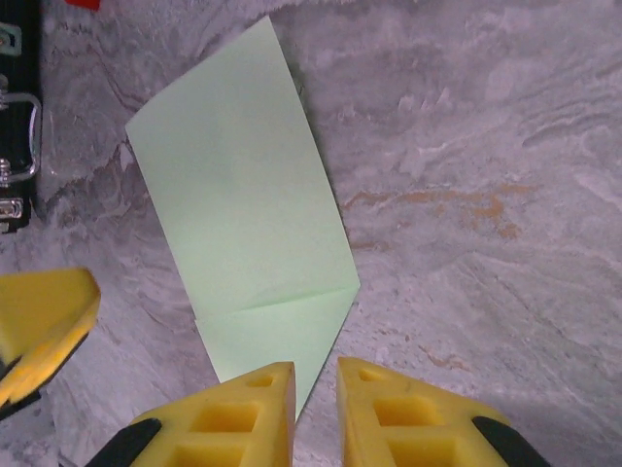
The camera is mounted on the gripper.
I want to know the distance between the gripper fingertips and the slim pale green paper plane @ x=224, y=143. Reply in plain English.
11.9 centimeters from the fingertips.

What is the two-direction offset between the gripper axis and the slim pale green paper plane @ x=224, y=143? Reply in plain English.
Move 4.1 centimeters to the left and 3.5 centimeters up.

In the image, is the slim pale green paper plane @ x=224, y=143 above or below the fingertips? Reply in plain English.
The slim pale green paper plane @ x=224, y=143 appears above the fingertips in the image.

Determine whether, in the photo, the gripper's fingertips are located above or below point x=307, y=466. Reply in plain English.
The gripper's fingertips appear above point x=307, y=466 in the photo.

